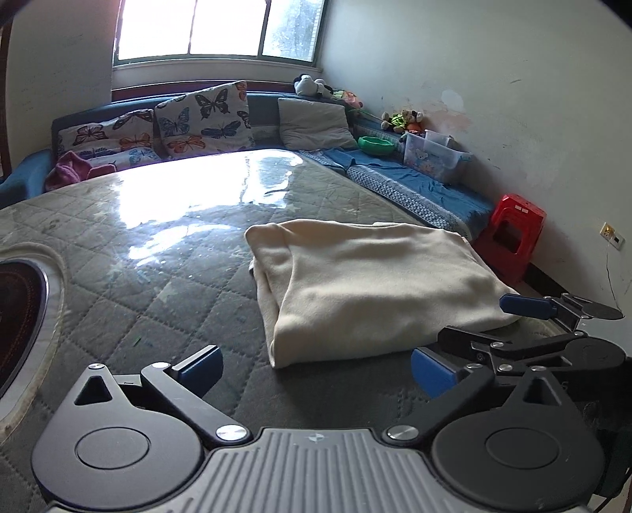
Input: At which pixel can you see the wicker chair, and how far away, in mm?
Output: I can't answer that: there isn't a wicker chair in the photo.
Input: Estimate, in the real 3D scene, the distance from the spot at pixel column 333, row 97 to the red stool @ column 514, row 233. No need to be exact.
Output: Approx. 1701 millimeters.
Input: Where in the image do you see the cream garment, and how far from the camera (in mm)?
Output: column 367, row 284, 237 millimeters
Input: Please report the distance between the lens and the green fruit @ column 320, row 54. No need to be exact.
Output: This image doesn't seem to have a green fruit in it.
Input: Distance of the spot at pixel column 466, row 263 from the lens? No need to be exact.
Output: Approx. 289 millimeters.
